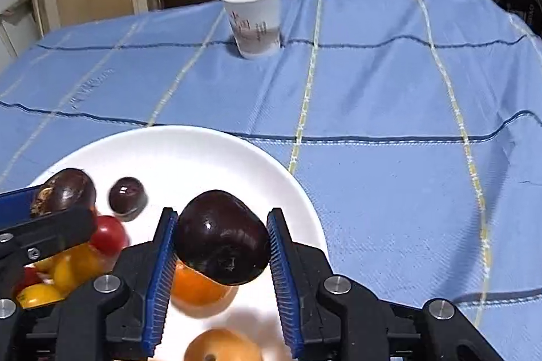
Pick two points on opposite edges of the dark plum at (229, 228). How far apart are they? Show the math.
Actual size ≈ 2.8 cm
Opposite edges: (204, 275), (244, 202)
Size in the image = √((244 - 204)² + (275 - 202)²) = 83 px
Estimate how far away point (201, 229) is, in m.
0.10
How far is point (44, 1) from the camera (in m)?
1.35
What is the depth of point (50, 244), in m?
0.12
